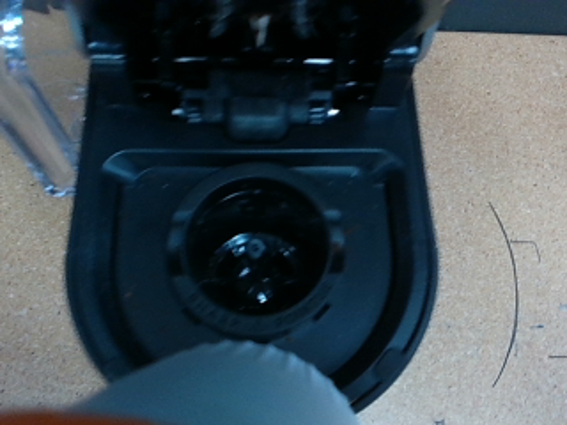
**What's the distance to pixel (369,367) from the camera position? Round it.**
7 inches.

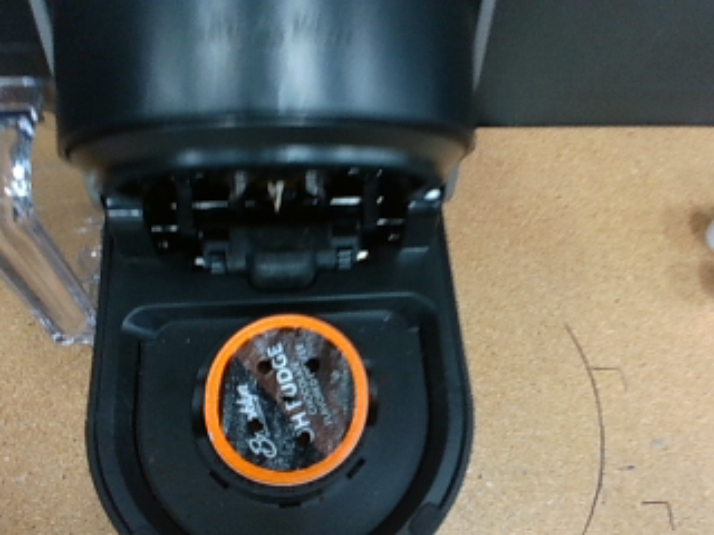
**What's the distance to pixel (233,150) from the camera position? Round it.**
6 inches.

